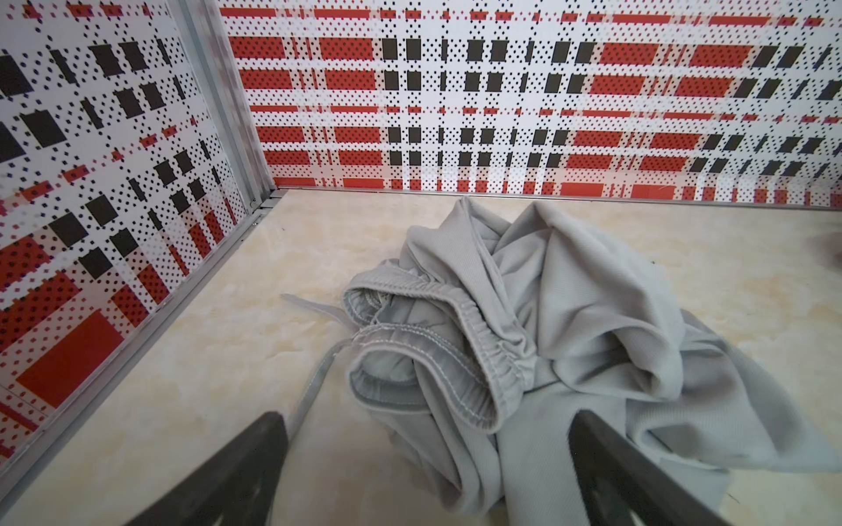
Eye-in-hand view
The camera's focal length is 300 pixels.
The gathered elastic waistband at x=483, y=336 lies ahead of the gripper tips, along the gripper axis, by 5.6 centimeters.
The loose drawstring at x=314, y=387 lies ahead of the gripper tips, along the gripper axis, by 9.3 centimeters.
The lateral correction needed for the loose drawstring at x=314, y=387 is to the left.
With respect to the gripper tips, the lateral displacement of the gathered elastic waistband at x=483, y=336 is 3.0 centimeters to the right.
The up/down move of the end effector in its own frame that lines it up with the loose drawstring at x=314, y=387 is 8.5 centimeters down.
